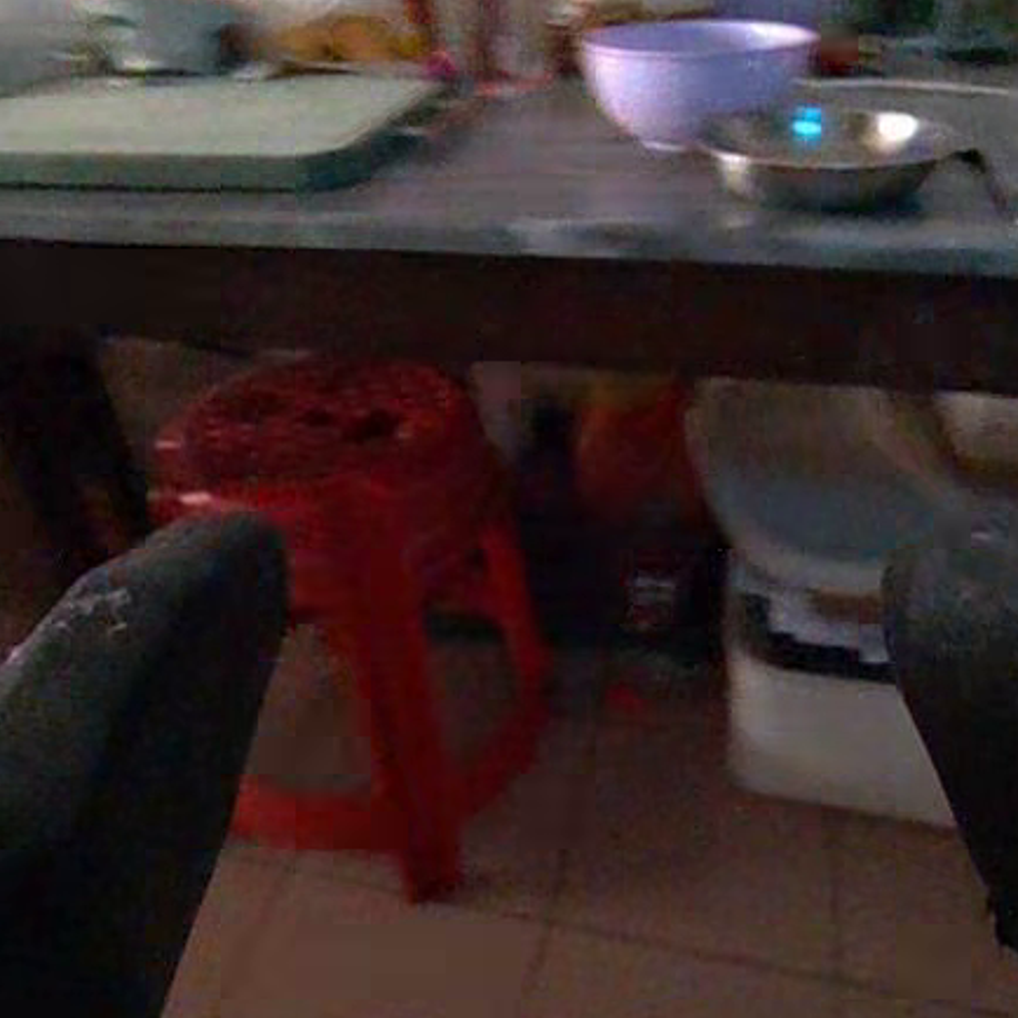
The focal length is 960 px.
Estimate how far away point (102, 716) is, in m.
0.064
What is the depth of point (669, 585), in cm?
114.4
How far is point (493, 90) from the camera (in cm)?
78.8
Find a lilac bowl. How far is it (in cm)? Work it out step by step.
Location: (657, 78)
Edges: (591, 90), (797, 78)
Apparent span = √((797 − 591)² + (90 − 78)²) = 206 px
Physical span ≈ 13.5 cm
Depth = focal length × physical span / apparent span = 960 × 13.5 / 206 = 62.9 cm
